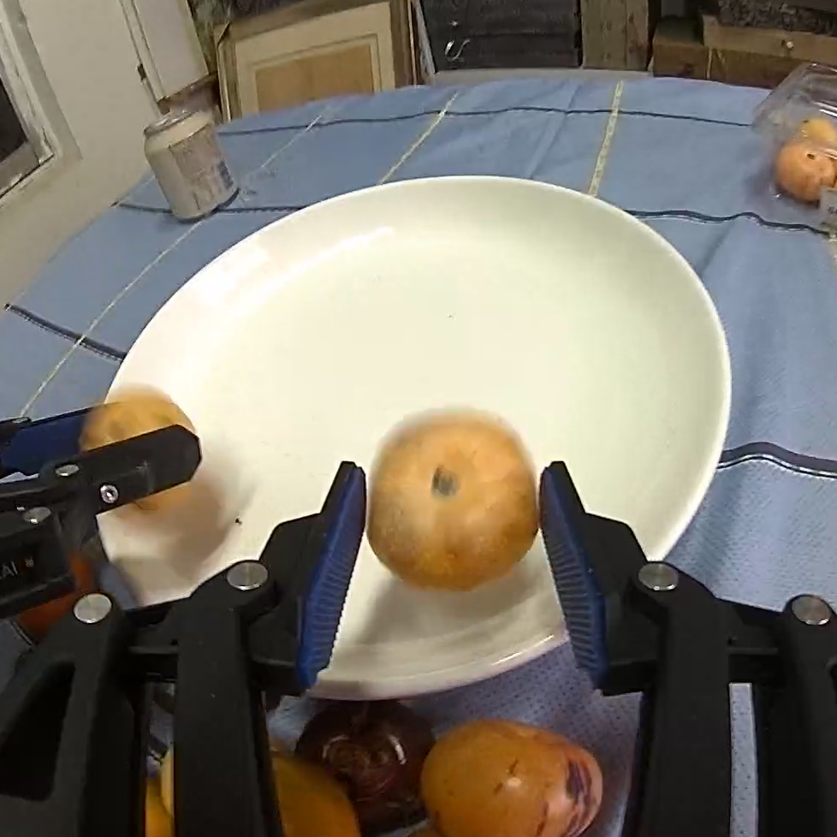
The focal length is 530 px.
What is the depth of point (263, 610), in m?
0.072
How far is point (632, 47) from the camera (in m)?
1.050
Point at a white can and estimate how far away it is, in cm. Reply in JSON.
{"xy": [180, 145], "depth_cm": 36.7}
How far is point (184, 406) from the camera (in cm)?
22.5
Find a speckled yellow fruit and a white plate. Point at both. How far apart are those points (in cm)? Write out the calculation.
Speckled yellow fruit: pixel (455, 503), depth ≈ 11.0 cm
White plate: pixel (526, 303), depth ≈ 24.4 cm
Gap across the image ≈ 6.4 cm
Depth gap = 24.4 - 11.0 = 13.4 cm
Total distance = √(gap across the image² + depth gap²) = √(6.4² + 13.4²) = 14.8 cm
